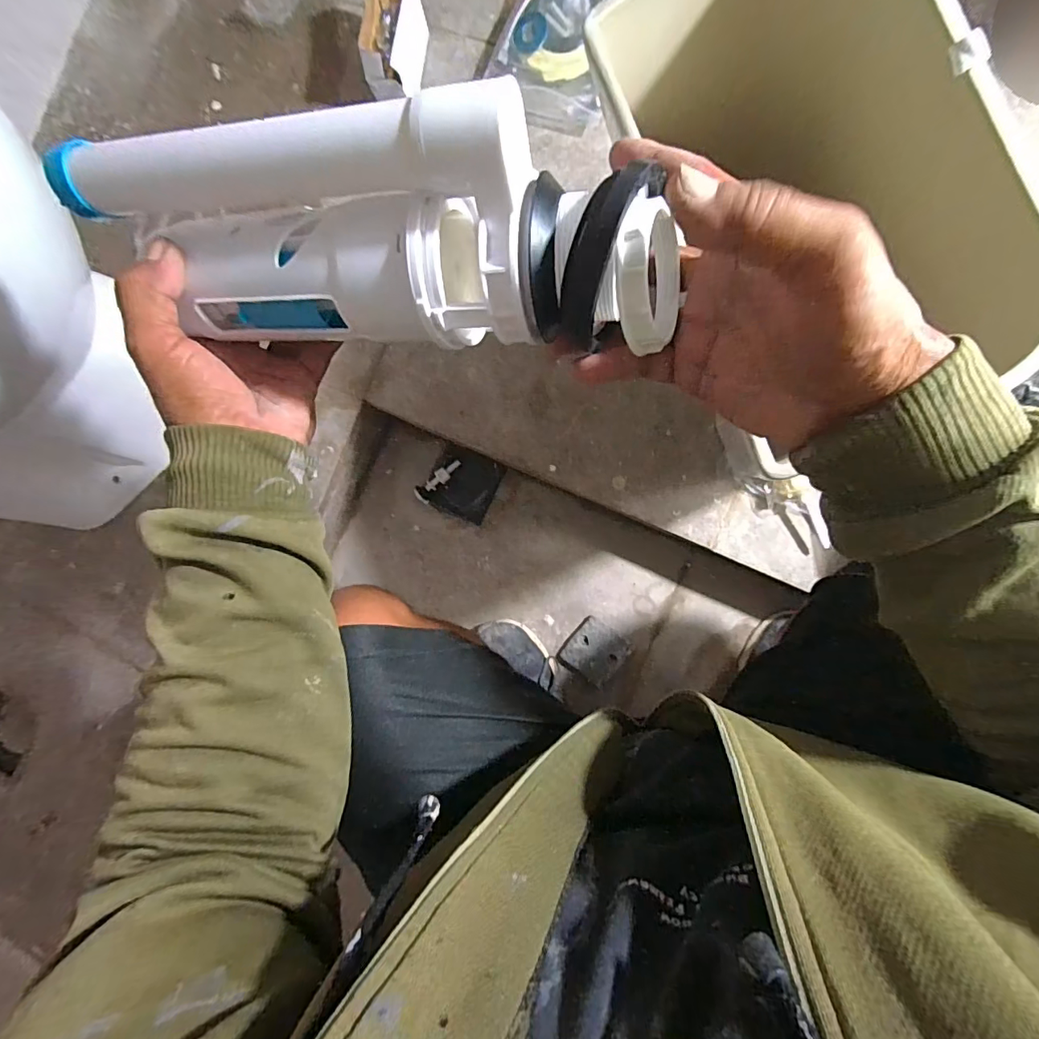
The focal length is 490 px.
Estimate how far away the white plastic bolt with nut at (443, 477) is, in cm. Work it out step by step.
Edge pixels: (455, 459), (431, 491)
Real size ~ 6.1 cm
Size in the image = sqrt((455 - 431)**2 + (491 - 459)**2) = 40 px
Depth = focal length * real size / size in the image = 490 * 6.1 / 40 = 74.7 cm
